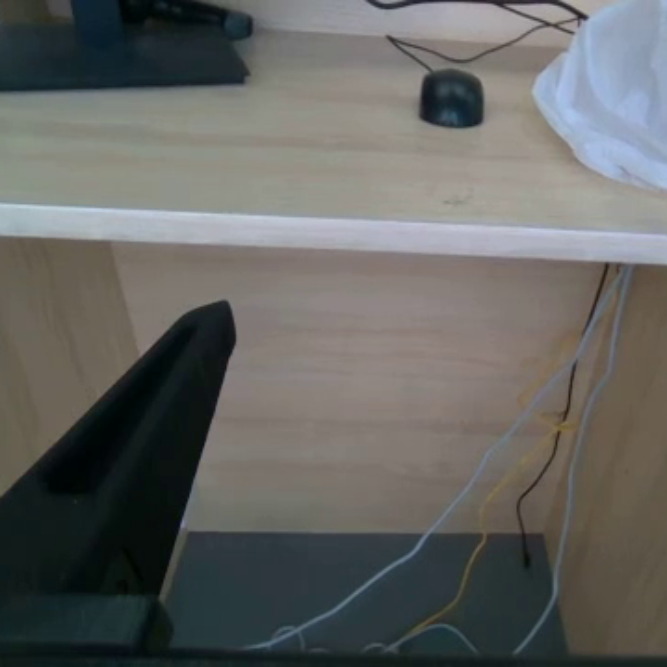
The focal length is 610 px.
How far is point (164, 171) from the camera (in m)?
0.36
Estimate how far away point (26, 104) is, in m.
0.44
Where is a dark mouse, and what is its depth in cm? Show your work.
Position in the image: (450, 93)
Edges: (420, 98), (482, 98)
Span in the image = 482 - 420 = 62 px
Real span ≈ 4.6 cm
Depth = focal length × real span / span in the image = 610 × 4.6 / 62 = 45.3 cm
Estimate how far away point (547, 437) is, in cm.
105.4
